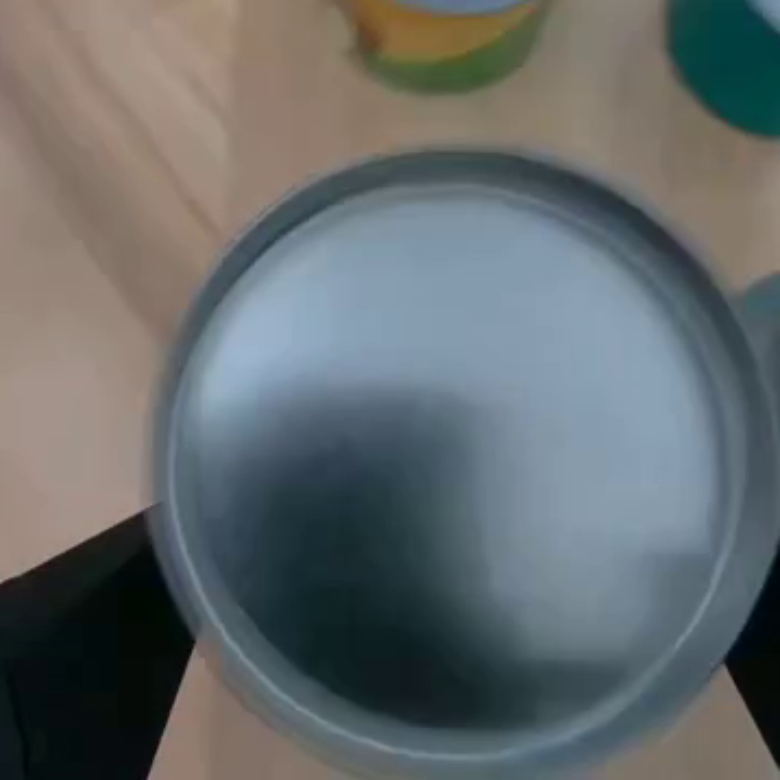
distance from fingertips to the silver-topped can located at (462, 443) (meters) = 0.029
